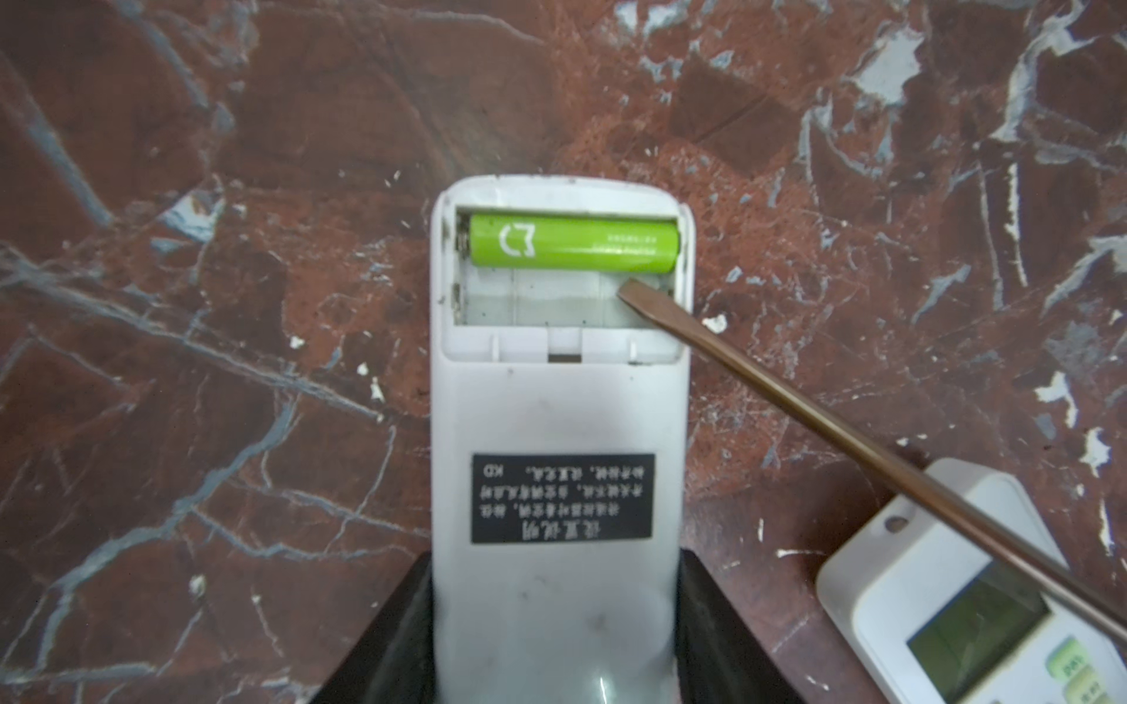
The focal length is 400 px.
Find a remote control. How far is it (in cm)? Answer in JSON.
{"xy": [558, 414], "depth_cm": 7.7}
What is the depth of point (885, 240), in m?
0.11
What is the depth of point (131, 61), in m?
0.08
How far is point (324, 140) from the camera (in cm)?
8.9
